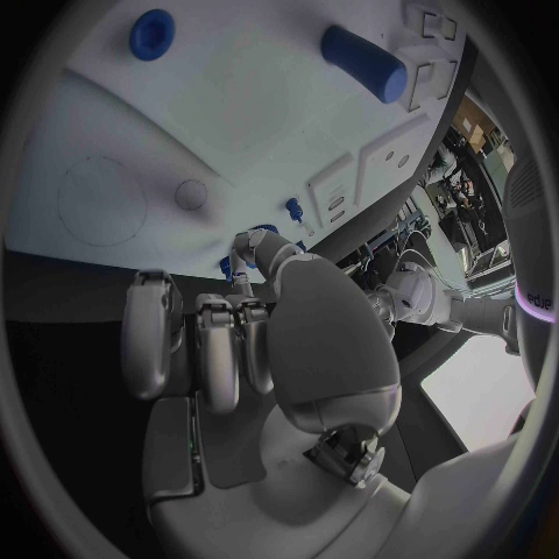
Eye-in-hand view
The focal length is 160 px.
From the viewpoint of this photo, the spot at x=366, y=144 is 0.122 meters away.
Measured point to point, the spot at x=281, y=174 and the spot at x=366, y=144 are 0.097 meters apart.
Given the spot at x=246, y=144 and the spot at x=205, y=216, the farther one from the lens is the spot at x=205, y=216.
Along the camera's viewing axis, the spot at x=228, y=249 is 0.173 meters out.
The spot at x=403, y=167 appears at a camera distance of 0.170 meters.
The segment joining the spot at x=246, y=144 and the spot at x=403, y=167 has a length of 0.249 meters.
The camera sees the spot at x=167, y=170 at a depth of 0.069 meters.
